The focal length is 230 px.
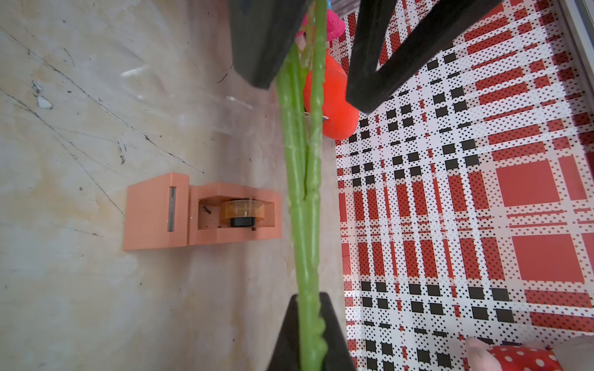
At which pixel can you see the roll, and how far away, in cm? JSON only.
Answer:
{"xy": [241, 210], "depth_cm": 19.5}

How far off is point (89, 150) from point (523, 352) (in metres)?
0.516

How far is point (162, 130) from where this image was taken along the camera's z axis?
0.208 m

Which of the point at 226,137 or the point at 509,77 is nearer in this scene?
the point at 226,137

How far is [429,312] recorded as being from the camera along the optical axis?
42.2 cm

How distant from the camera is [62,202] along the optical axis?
14.8 centimetres

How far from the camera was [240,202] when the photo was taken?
0.196 meters

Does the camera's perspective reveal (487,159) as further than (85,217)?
Yes

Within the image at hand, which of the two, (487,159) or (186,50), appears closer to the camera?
(186,50)

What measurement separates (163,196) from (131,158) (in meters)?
0.060

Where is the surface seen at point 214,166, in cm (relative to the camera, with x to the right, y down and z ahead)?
(-8.8, -1.9, 24.8)

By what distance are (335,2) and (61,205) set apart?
746 millimetres

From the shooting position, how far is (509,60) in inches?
16.41

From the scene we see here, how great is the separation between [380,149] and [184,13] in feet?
1.464

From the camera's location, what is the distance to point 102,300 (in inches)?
6.19

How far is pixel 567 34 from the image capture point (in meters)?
0.363

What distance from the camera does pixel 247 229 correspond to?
20.1 centimetres

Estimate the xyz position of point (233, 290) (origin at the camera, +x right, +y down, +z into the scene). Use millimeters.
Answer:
(-66, 104, 244)
